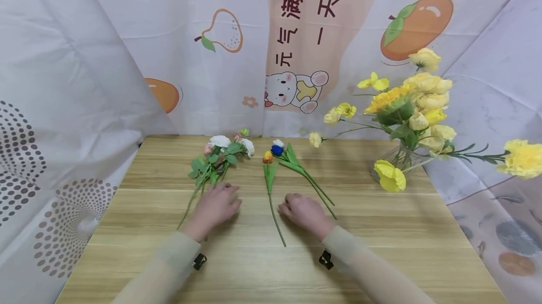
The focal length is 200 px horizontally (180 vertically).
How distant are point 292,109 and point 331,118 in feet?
0.553

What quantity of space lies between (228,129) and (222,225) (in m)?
0.379

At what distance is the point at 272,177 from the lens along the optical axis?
640 millimetres

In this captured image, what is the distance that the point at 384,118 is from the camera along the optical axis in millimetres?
477

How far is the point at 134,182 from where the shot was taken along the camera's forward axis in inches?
24.52

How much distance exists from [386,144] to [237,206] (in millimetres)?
657

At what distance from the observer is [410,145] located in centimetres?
53.0

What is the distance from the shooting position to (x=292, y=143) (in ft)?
2.475

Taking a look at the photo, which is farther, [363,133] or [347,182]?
[363,133]

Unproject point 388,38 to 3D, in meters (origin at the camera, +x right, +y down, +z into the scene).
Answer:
(0.282, -0.304, 0.488)

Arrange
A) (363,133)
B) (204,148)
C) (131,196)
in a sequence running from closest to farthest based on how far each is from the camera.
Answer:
1. (131,196)
2. (204,148)
3. (363,133)

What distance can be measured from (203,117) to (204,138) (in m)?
0.099

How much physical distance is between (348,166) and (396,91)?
1.181 ft

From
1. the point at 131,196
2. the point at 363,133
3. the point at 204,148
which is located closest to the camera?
the point at 131,196

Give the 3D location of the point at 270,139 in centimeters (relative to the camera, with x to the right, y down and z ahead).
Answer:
(-0.2, -5.5, 77.4)

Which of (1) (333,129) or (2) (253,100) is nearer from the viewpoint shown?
(2) (253,100)

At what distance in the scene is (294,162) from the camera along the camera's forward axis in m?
0.689

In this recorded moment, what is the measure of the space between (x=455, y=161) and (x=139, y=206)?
940 millimetres

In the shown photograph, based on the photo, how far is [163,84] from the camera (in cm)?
52.8

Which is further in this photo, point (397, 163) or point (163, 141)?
point (163, 141)

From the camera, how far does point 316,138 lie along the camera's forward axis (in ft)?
1.983

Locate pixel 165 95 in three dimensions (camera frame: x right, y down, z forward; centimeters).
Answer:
(-29.7, -17.6, 55.9)

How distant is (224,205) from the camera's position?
0.436 m
